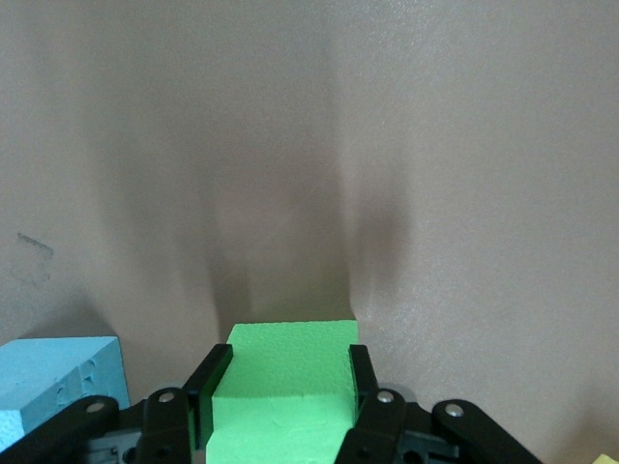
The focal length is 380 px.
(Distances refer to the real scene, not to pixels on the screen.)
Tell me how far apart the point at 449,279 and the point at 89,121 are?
18.4 centimetres

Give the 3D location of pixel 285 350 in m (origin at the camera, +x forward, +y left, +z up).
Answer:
(0.155, 0.011, -0.047)

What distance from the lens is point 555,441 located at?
18.5cm

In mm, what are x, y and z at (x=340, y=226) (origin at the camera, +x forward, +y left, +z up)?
(174, -13, 4)

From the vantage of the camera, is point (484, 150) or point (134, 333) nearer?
point (484, 150)

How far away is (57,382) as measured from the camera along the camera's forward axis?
155 millimetres

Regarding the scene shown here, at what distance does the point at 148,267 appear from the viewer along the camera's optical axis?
0.19 metres

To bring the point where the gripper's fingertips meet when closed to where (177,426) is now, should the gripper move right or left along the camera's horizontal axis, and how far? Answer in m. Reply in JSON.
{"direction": "left", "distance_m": 0.024}

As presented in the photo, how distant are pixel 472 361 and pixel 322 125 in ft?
0.43

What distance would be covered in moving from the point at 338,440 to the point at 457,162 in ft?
0.40

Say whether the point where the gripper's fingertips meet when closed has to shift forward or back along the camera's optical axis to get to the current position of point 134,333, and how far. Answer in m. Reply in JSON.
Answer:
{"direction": "forward", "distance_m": 0.029}

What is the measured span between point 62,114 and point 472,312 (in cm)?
21.4

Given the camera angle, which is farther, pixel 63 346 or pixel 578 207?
pixel 63 346

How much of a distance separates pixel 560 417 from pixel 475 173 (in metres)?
0.13

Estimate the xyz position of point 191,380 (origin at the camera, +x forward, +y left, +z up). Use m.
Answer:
(0.128, 0.041, -0.049)

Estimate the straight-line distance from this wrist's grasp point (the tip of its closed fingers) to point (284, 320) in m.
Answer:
0.03

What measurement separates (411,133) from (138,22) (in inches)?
5.10

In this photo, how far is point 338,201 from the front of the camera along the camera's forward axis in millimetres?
171

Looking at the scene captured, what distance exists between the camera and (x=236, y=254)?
18.0cm

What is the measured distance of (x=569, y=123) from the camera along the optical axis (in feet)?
0.52

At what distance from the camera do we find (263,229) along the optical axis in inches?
6.97

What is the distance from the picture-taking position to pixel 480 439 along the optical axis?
0.309 feet

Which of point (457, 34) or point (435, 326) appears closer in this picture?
point (457, 34)

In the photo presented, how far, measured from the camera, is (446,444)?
100 mm

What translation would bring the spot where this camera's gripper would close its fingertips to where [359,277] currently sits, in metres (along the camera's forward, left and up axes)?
(0.013, -0.032, 0.042)
